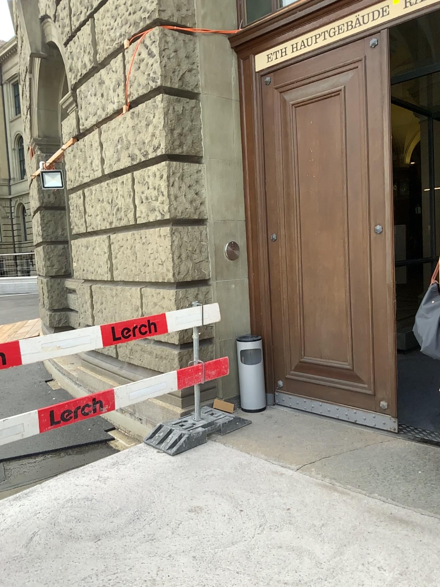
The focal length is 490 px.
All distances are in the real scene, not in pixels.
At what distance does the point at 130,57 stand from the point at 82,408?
2.90 m

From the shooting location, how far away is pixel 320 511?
8.49ft

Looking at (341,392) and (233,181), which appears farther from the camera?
(233,181)

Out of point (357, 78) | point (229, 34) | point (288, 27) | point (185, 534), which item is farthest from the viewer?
point (229, 34)

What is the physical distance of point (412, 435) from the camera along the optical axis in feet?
11.5

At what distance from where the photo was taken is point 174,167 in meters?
3.93

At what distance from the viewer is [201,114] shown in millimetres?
4070

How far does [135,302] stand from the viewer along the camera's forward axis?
4520 millimetres

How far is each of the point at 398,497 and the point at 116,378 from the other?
9.63ft

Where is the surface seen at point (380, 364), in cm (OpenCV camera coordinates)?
(114, 52, 349)

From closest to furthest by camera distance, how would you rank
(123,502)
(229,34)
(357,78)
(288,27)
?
(123,502) → (357,78) → (288,27) → (229,34)

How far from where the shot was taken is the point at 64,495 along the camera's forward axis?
298cm

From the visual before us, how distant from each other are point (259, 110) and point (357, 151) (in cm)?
102

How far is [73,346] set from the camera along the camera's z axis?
3.10 m

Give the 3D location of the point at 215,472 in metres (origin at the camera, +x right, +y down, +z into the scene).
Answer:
(-0.03, 1.14, 3.10)

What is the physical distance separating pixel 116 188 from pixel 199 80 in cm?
125

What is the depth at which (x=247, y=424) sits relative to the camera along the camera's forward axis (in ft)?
12.7

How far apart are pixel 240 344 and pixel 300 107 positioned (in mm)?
1962

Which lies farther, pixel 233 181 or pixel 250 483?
pixel 233 181

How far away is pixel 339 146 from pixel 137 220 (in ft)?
5.88

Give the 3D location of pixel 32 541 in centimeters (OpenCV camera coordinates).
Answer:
(-98, 129, 253)

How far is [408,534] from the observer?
2355mm

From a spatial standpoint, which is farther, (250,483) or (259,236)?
(259,236)
